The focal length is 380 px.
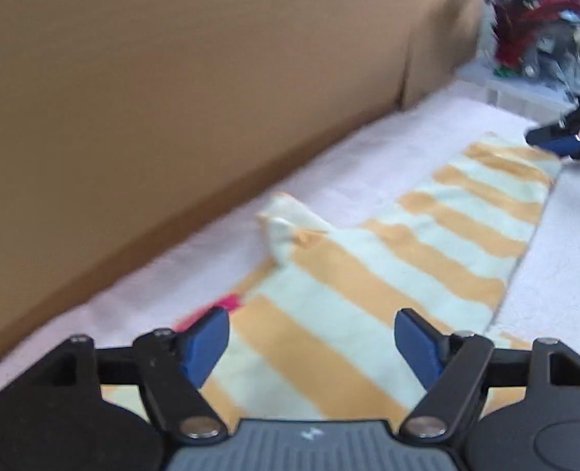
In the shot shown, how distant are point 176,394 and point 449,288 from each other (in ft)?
0.577

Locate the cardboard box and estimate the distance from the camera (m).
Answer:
(149,60), 0.180 m

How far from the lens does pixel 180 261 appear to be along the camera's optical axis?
0.836 ft

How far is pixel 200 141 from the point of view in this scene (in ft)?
0.786

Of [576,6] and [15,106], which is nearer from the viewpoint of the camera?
[15,106]

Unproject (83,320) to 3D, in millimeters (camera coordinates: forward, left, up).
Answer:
(214, 131, -54)

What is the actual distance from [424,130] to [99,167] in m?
0.315

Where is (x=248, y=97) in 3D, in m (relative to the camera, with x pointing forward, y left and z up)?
(0.249, 0.029, 0.093)

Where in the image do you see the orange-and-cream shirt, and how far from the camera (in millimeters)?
[407,250], 232 millimeters

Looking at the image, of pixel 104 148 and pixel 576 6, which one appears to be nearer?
pixel 104 148

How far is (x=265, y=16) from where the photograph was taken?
21.8cm

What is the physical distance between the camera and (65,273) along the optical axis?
20.6 cm

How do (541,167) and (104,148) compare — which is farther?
(541,167)

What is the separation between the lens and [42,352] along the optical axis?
192mm

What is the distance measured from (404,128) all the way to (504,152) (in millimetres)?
108

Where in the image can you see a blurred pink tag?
(226, 303)

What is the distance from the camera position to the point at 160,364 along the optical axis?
83 mm

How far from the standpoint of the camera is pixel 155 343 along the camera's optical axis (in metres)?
0.094

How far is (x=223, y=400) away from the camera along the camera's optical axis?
173 millimetres

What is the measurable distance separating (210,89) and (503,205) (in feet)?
0.764
